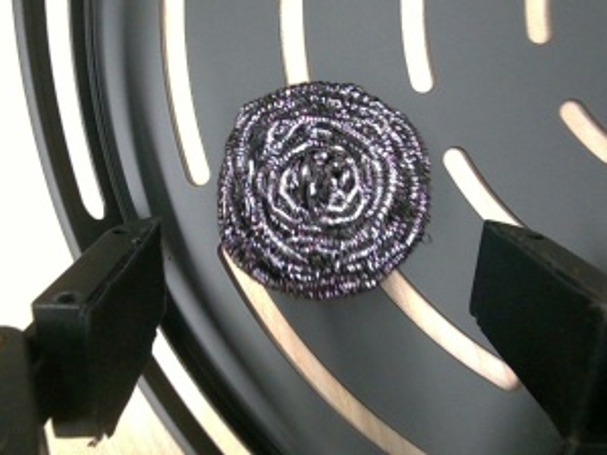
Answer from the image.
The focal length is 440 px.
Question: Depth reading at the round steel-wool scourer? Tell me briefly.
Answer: Approximately 4.3 inches.

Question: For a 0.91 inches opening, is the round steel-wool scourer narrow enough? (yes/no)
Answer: no

